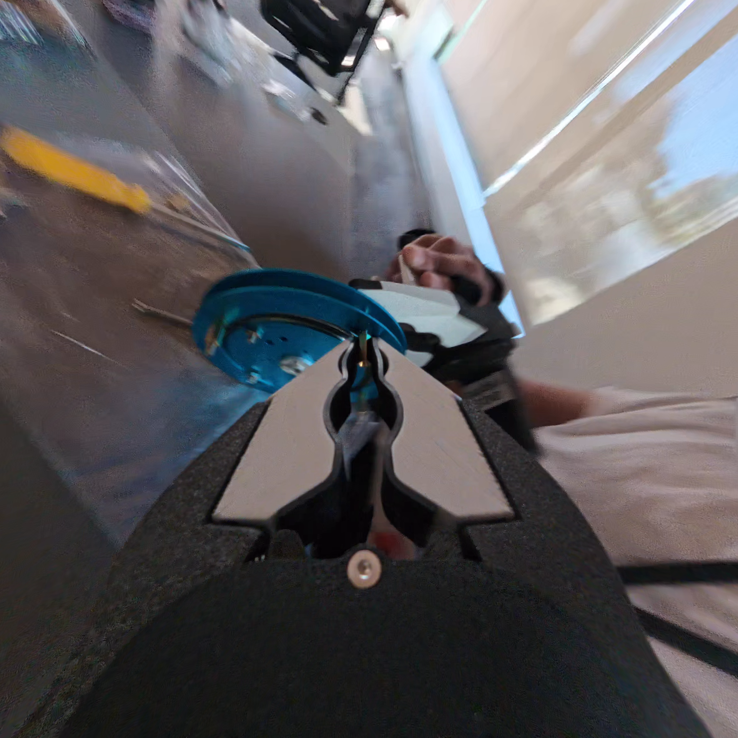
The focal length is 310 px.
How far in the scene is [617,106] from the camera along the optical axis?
1.661m

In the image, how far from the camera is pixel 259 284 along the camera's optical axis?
138 mm

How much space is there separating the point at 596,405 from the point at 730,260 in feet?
3.952

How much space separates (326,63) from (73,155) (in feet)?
7.103

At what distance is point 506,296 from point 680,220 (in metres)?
0.802

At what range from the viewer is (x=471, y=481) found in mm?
71

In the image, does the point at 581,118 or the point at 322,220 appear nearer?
the point at 322,220

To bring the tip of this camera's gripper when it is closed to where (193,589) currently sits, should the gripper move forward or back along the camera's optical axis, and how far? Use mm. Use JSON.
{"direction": "back", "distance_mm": 103}

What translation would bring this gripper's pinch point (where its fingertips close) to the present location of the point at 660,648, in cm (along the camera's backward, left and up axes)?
(-8.2, -22.1, -22.7)

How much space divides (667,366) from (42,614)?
1592 millimetres

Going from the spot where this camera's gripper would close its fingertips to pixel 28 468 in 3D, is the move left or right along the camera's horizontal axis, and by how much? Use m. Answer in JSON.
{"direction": "left", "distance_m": 0.154}

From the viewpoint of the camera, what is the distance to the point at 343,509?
221mm

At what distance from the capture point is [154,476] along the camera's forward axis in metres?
0.165

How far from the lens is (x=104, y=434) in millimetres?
161

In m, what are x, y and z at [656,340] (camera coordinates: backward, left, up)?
(-1.179, -1.095, 0.108)

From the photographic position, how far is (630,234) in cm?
146.1

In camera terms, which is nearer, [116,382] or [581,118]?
[116,382]

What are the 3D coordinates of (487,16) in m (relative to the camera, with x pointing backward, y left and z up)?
(-2.911, -1.115, 3.312)

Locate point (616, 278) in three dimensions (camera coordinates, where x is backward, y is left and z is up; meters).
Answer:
(-1.467, -1.172, 0.429)

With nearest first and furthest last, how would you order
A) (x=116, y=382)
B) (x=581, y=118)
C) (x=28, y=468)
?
(x=28, y=468)
(x=116, y=382)
(x=581, y=118)

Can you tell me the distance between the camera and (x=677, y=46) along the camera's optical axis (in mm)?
1477

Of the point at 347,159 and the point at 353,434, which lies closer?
the point at 353,434

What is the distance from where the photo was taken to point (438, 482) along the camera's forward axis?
7.0cm

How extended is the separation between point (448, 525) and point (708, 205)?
192.4 centimetres

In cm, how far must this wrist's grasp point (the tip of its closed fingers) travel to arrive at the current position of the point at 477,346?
10.5

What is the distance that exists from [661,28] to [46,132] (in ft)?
8.711

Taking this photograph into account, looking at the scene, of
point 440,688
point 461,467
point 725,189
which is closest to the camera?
point 440,688
